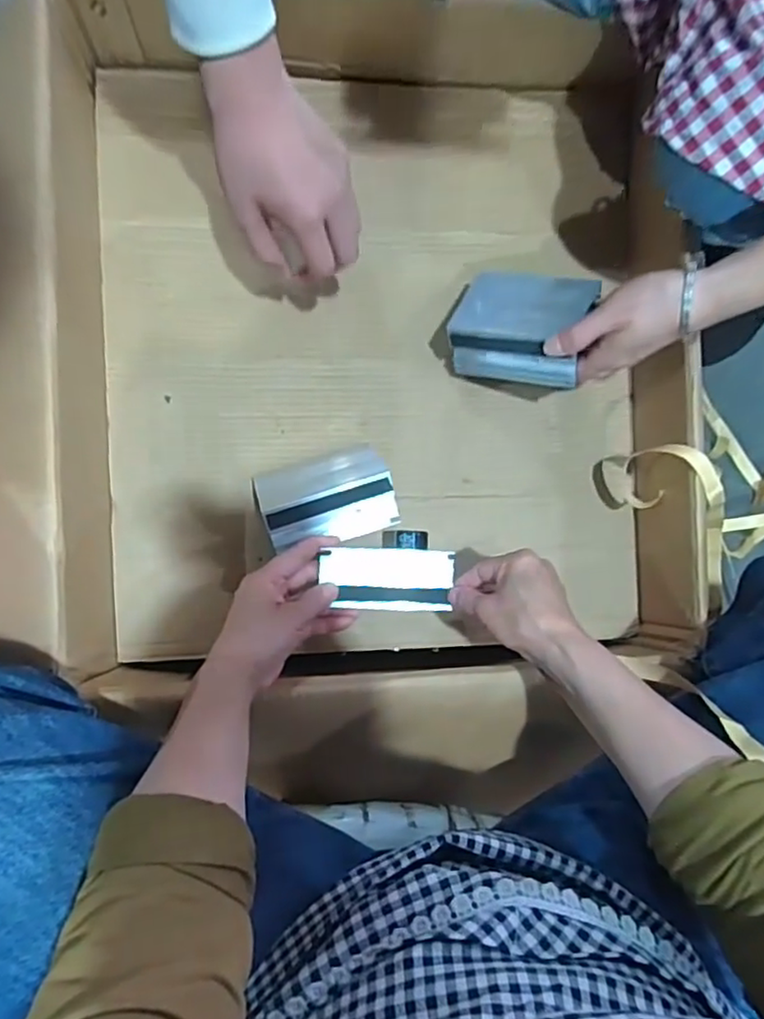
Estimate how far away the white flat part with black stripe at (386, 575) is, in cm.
54.5
